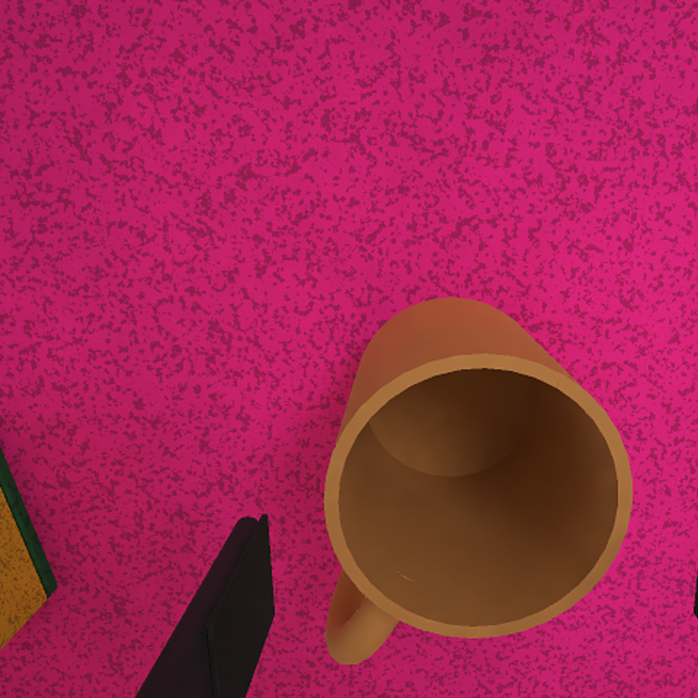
> Is the gripper currently to the right of the spot at (690, 322), so that it must move left?
no
> How far forward along the approach axis does the mug seen at (467, 483) sit relative to the gripper's fingertips?
82 millimetres
> How far in front of the tool tip does the spot at (690, 322) sit along the tool axis, ignoring sideways offset?
95 millimetres
> Please report the distance between the fingertips and the spot at (464, 530).
56 millimetres
> Before grasping the spot at (487, 172), what lateral and vertical alignment move is needed?
right 9 millimetres, then up 79 millimetres
> Camera distance of the spot at (487, 172)?
192 millimetres
